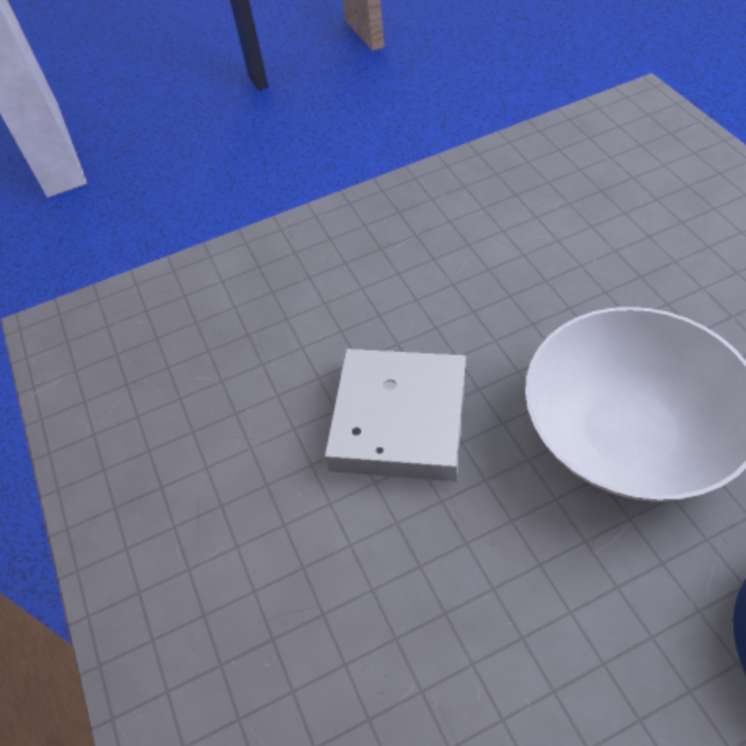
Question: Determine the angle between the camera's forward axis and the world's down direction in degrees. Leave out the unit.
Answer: 37

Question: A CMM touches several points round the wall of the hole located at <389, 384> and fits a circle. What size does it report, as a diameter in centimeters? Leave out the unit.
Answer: 1

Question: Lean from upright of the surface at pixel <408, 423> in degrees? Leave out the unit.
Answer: 90

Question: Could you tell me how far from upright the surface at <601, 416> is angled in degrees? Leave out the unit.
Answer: 90

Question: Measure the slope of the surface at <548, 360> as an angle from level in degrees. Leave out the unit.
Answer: 63

